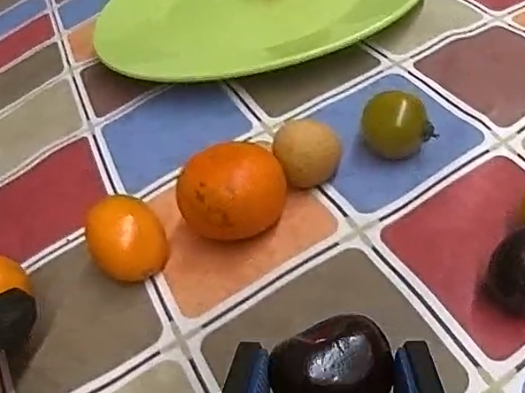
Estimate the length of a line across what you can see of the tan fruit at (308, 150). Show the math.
Real span ~ 2.6 cm
Opposite edges: (294, 121), (324, 181)
Apparent span = sqrt((324 - 294)**2 + (181 - 121)**2) = 67 px
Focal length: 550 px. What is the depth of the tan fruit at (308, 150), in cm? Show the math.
Depth = focal length * real span / apparent span = 550 * 2.6 / 67 = 21.3 cm
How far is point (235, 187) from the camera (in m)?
0.187
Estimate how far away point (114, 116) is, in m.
0.282
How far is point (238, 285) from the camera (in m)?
0.195
